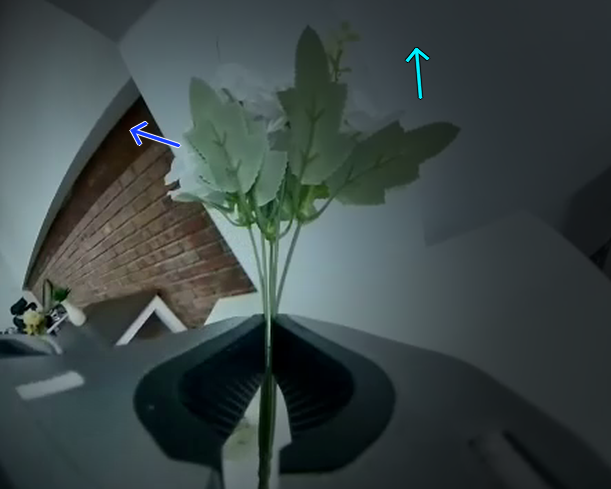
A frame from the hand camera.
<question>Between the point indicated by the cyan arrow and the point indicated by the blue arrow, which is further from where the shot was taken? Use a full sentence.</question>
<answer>Ranking the point indicated by the blue arrow and the point indicated by the cyan arrow by depth, the farther comes out as the point indicated by the blue arrow.</answer>
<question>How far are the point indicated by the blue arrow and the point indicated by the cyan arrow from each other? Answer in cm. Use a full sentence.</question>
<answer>The point indicated by the blue arrow and the point indicated by the cyan arrow are 85.5 centimetres apart.</answer>
